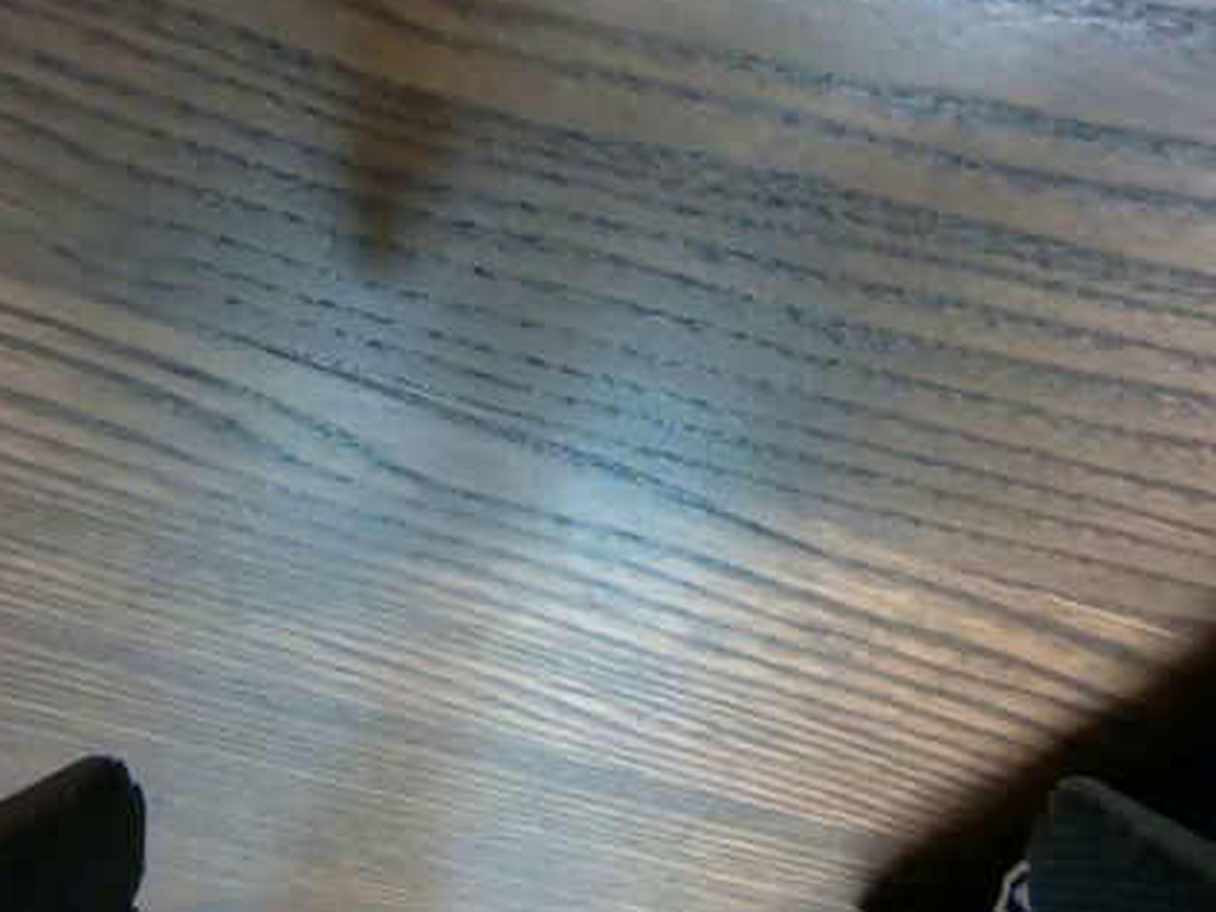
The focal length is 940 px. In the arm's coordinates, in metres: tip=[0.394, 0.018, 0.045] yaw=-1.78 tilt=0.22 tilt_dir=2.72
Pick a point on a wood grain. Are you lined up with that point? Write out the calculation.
Wood grain: pixel (516, 403)
Going straight down, the gripper lands at: (606, 482)
Offset right in the image ≈ -0.013 m
Offset up in the image ≈ 0.014 m
Image right, in the arm's axes = (cos(yaw), sin(yaw)) = (cos(-1.78), sin(-1.78)) = (-0.208, -0.978)
Image up, in the arm's axes = (-sin(yaw), cos(yaw)) = (0.978, -0.208)
Move = offset right * image right + offset up * image up = -0.013 * (-0.208, -0.978) + 0.014 * (0.978, -0.208) = (0.016, 0.010) m
Target = tip + move = (0.394, 0.018) + (0.016, 0.010) = (0.410, 0.028) m
Distance to move = sqrt(0.016^2 + 0.010^2) = 0.019 m
Lined up (within 0.02 m)? 0.019 < 0.02, so yes
